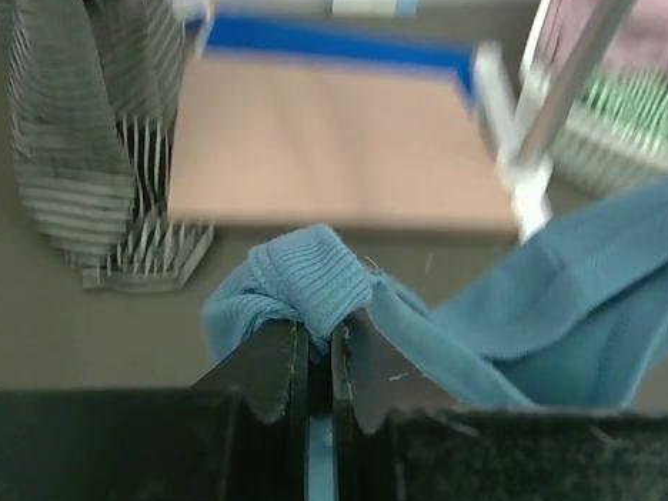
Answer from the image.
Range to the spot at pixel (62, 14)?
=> Relative to the camera, the spot at pixel (62, 14) sits at a depth of 27.9 centimeters.
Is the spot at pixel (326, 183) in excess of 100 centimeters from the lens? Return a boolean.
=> false
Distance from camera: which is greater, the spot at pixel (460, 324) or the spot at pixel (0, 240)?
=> Depth comparison of the spot at pixel (460, 324) and the spot at pixel (0, 240): the farther is the spot at pixel (0, 240).
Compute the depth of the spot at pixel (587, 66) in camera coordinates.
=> Along the camera's viewing axis, the spot at pixel (587, 66) is 43.7 centimeters out.
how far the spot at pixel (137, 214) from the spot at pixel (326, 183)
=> The direct distance between the spot at pixel (137, 214) and the spot at pixel (326, 183) works out to 16.1 centimeters.
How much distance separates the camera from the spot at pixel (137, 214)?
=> In camera coordinates, the spot at pixel (137, 214) has a depth of 44.1 centimeters.
